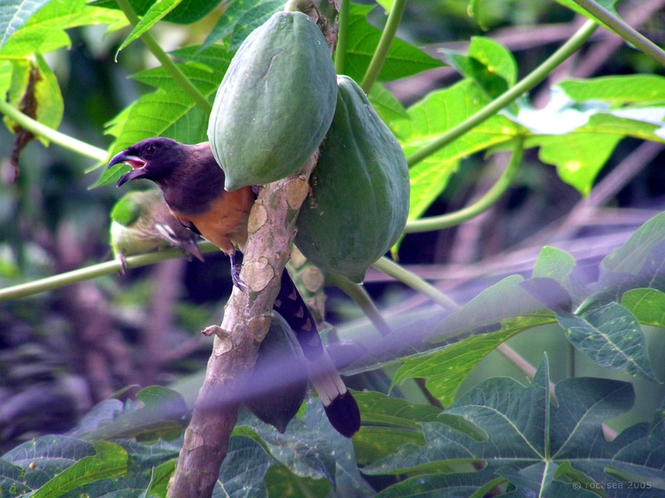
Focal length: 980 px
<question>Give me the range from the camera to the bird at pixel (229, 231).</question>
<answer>Somewhere near 123.0cm.</answer>
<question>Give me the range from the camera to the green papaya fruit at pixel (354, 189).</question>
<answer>Somewhere near 88.3cm.</answer>
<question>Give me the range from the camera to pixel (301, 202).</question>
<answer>Somewhere near 89.0cm.</answer>
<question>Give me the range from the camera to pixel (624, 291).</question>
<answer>Somewhere near 98.1cm.</answer>
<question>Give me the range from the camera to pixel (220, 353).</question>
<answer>Somewhere near 88.7cm.</answer>
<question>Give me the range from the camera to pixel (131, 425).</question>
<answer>Somewhere near 109.7cm.</answer>
